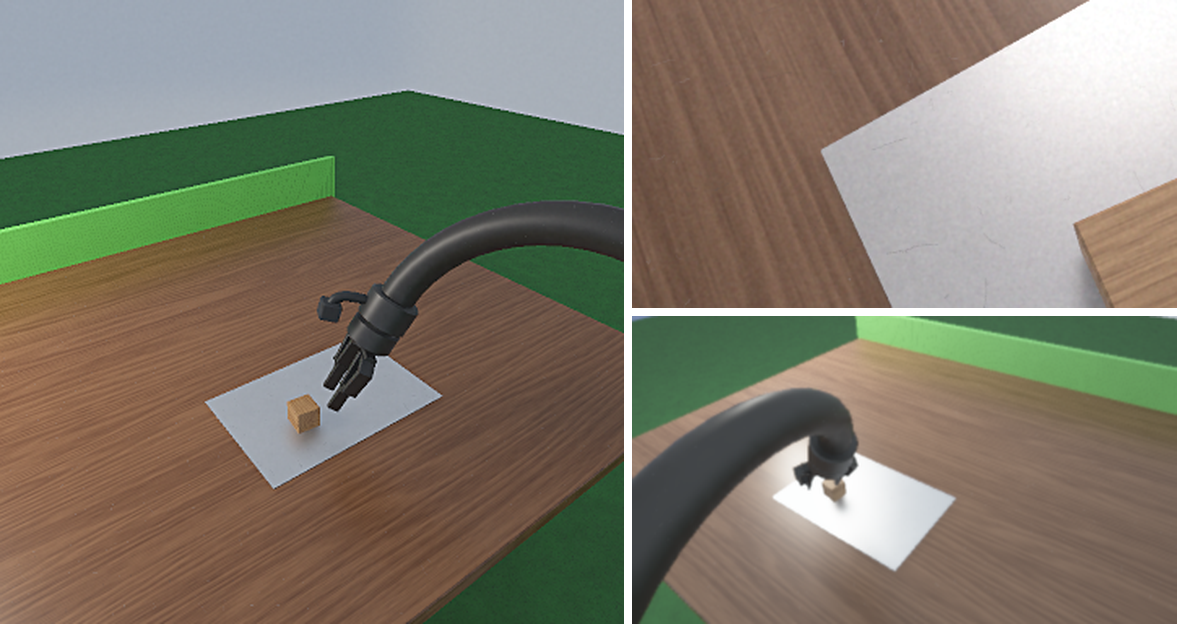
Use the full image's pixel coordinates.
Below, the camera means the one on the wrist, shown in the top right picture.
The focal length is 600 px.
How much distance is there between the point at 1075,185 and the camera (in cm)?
19.8

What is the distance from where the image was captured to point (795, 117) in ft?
0.820

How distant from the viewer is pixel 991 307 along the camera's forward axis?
0.193 m

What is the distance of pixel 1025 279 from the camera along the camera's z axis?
0.631ft

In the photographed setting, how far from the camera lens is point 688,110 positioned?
268 mm

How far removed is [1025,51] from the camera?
225 millimetres

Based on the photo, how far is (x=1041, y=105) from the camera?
0.214 meters

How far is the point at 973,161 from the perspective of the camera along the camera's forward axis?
0.704 feet
